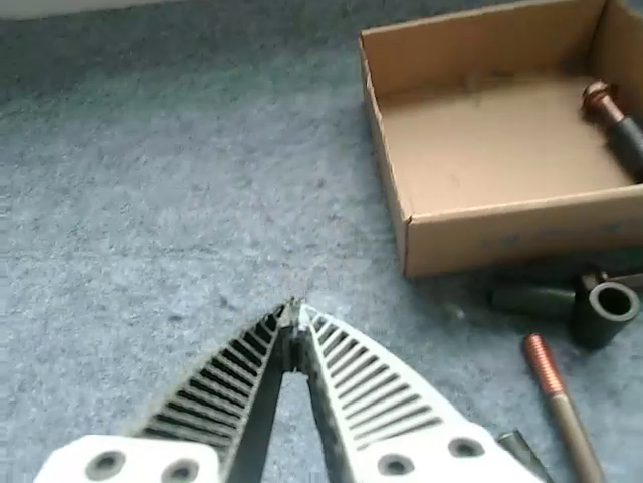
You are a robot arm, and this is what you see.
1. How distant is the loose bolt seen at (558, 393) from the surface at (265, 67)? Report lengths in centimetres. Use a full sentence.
distance from the surface at (265, 67) to the loose bolt seen at (558, 393) is roughly 29.7 centimetres
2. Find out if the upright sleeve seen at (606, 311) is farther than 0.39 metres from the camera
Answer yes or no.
No.
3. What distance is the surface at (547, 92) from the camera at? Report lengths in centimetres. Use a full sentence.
From the lens, the surface at (547, 92) is about 29.0 centimetres away.
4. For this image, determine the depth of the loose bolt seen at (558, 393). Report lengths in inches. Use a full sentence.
The loose bolt seen at (558, 393) lies at roughly 7.3 inches from the camera.
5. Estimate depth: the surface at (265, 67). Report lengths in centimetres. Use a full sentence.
The depth of the surface at (265, 67) is 35.7 centimetres.
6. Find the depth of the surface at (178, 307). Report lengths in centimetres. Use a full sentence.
Looking through the camera, the surface at (178, 307) is about 25.0 centimetres away.
